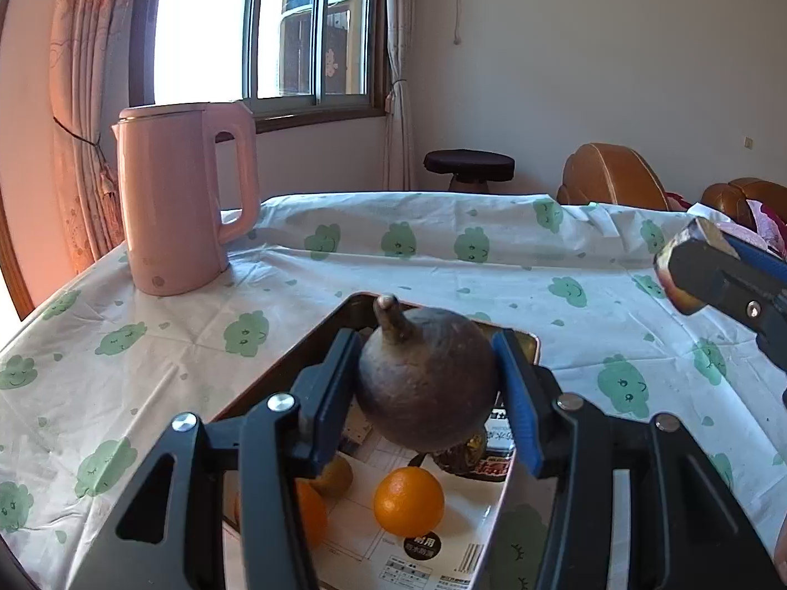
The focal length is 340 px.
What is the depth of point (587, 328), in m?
0.30
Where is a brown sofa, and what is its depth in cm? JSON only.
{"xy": [614, 174], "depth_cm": 124.8}
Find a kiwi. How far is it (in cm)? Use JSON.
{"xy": [337, 475], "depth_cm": 14.8}
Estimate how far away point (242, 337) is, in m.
0.27
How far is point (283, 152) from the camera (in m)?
1.43
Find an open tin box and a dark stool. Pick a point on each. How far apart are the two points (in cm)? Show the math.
Open tin box: at (347, 310), depth ~ 26.0 cm
Dark stool: at (469, 165), depth ~ 202.2 cm
Offset across the image ~ 65.6 cm
Depth offset = 202.2 - 26.0 = 176.2 cm
Straight-line distance = sqrt(offset across the image**2 + depth offset**2) = sqrt(65.6**2 + 176.2**2) = 188.0 cm
